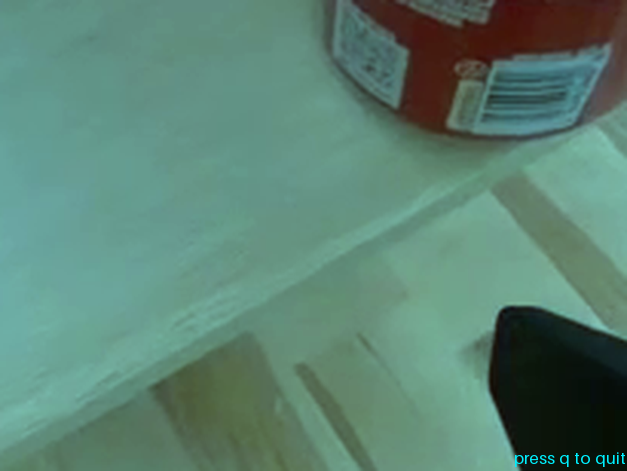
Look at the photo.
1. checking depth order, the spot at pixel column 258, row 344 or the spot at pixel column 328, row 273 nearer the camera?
The closer one is the spot at pixel column 328, row 273.
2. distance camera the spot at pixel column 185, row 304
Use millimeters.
Approximately 185 millimeters.
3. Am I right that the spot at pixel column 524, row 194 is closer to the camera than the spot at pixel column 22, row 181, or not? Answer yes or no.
No.
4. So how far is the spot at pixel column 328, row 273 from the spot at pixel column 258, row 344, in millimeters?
147 millimeters
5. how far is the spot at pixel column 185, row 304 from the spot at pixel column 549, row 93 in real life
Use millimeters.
About 72 millimeters apart.
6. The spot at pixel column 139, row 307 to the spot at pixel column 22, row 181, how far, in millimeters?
~37 millimeters
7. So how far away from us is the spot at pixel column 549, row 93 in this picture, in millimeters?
It's about 173 millimeters away.
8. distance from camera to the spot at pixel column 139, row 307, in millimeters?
Its depth is about 184 millimeters.
